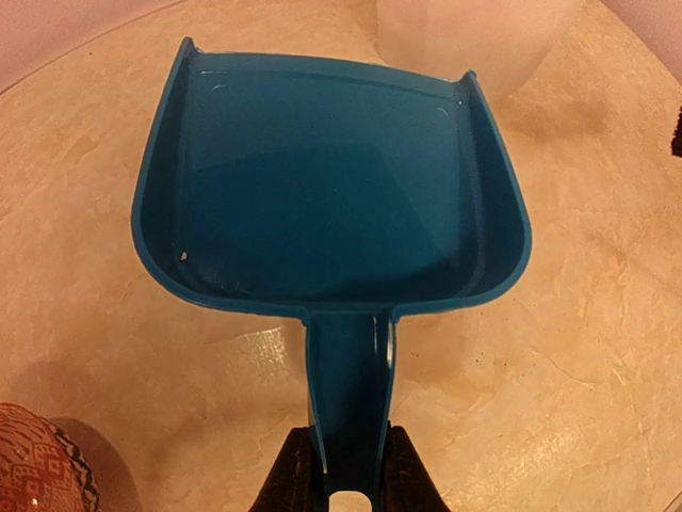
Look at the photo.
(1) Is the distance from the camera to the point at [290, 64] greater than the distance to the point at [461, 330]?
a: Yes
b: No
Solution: b
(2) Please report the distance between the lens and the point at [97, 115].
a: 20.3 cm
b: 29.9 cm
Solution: b
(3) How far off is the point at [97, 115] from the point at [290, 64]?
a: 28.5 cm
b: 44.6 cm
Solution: a
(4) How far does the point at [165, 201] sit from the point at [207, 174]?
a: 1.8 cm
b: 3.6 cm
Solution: a
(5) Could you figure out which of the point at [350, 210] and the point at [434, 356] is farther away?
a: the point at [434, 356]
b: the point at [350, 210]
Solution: a
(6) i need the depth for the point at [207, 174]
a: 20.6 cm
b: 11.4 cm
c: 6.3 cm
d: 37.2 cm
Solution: b
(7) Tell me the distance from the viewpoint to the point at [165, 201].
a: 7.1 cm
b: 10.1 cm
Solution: b
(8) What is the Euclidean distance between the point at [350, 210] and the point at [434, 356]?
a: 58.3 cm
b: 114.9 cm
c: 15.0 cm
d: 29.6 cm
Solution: c
